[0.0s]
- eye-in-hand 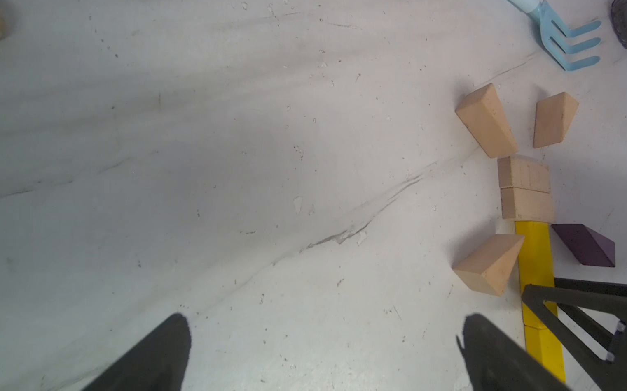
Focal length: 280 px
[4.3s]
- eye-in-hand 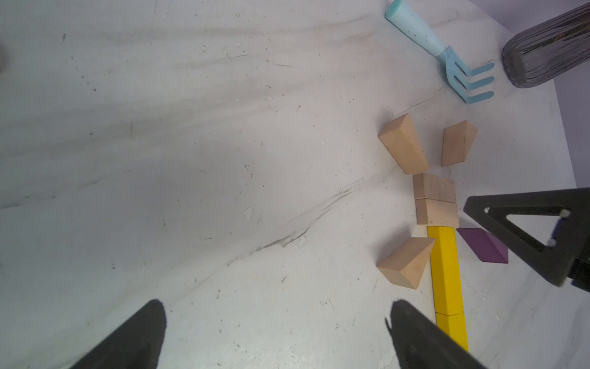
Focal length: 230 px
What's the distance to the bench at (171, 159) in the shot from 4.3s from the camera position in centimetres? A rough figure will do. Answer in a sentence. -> I'd say 17 centimeters.
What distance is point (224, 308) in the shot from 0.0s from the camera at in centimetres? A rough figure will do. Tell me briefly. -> Maybe 18 centimeters.
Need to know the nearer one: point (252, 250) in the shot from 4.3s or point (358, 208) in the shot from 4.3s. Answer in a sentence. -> Point (252, 250) in the shot from 4.3s is nearer.
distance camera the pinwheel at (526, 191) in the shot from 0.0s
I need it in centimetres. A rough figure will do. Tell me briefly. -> About 26 centimeters from the camera.
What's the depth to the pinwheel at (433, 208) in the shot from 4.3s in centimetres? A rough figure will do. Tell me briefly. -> 29 centimeters from the camera.
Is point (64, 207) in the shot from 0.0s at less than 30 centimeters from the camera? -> Yes.
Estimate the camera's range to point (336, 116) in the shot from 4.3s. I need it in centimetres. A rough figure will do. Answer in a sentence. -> That's 26 centimeters.
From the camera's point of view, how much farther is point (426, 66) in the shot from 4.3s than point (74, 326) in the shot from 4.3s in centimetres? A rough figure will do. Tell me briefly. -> 23 centimeters.
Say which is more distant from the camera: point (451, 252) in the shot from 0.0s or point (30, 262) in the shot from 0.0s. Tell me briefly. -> Probably point (451, 252) in the shot from 0.0s.
